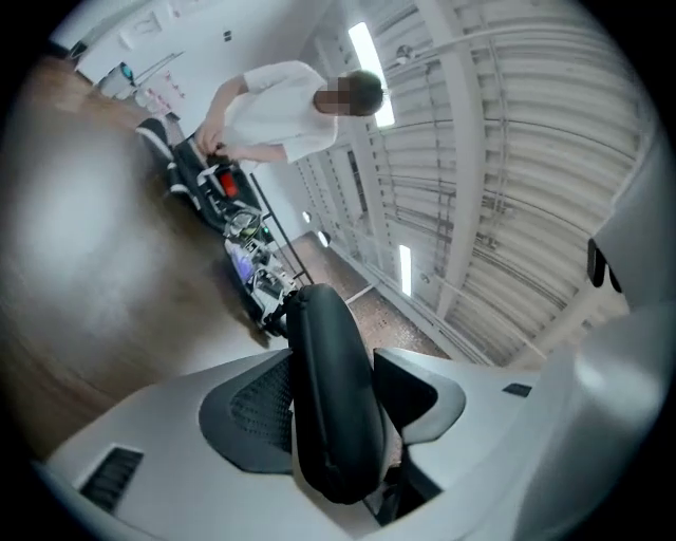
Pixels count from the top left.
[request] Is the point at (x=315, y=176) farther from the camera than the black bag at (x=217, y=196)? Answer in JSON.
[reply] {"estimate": true}
